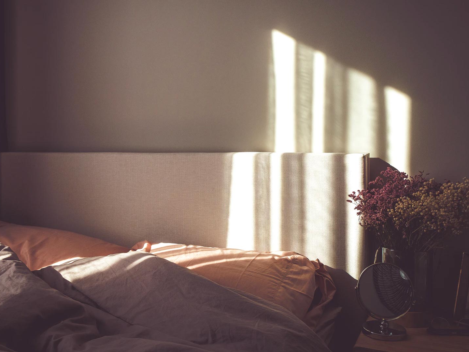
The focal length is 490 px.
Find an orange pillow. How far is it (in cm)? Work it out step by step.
Pixel: (258, 275)
Edges: (138, 243), (333, 296)
Apparent size = sqrt((333 - 138)^2 + (296 - 243)^2) = 202 px
Real size: about 66.3 cm
Distance from the camera = focal length * real size / apparent size = 490 * 66.3 / 202 = 160.8 cm
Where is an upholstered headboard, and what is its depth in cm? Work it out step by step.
Pixel: (195, 198)
Edges: (0, 183), (355, 213)
Apparent size = sqrt((355 - 0)^2 + (213 - 183)^2) = 356 px
Real size: about 141.8 cm
Distance from the camera = focal length * real size / apparent size = 490 * 141.8 / 356 = 195.2 cm
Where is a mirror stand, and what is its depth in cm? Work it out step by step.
Pixel: (384, 330)
Edges: (362, 327), (405, 334)
Apparent size = sqrt((405 - 362)^2 + (334 - 327)^2) = 44 px
Real size: about 12.4 cm
Distance from the camera = focal length * real size / apparent size = 490 * 12.4 / 44 = 138.1 cm
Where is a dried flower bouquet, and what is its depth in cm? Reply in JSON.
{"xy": [419, 208], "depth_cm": 147.1}
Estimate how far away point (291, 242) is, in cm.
177.9
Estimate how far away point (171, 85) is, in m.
2.108
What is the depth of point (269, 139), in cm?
190.7
